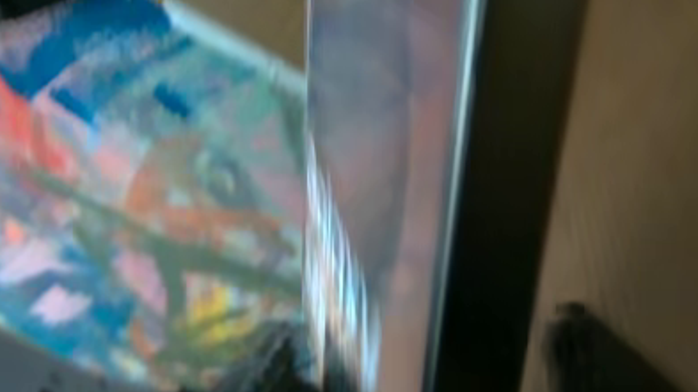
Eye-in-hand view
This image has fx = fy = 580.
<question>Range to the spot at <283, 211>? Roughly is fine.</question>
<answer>1033 mm.</answer>
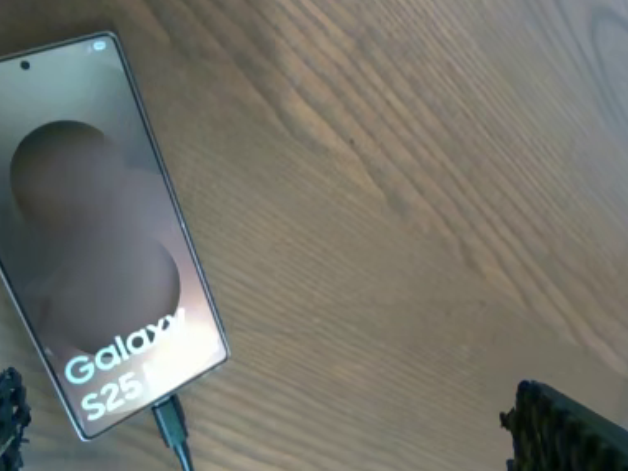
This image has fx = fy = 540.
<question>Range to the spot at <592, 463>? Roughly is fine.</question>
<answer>74 mm.</answer>
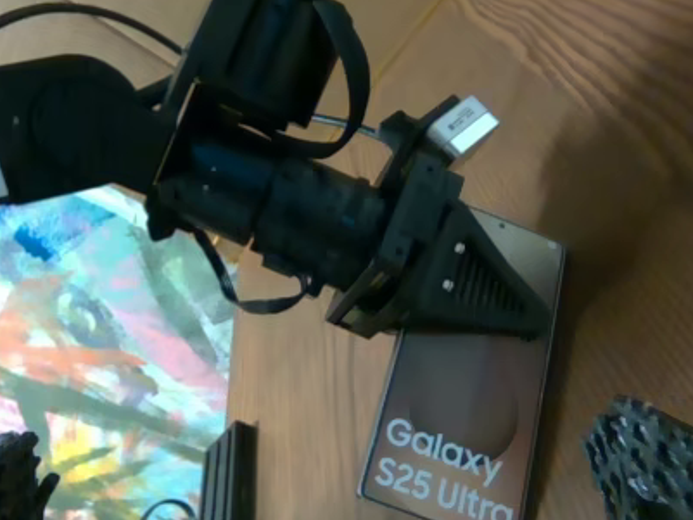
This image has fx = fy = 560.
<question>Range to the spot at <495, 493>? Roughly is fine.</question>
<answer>260 mm.</answer>
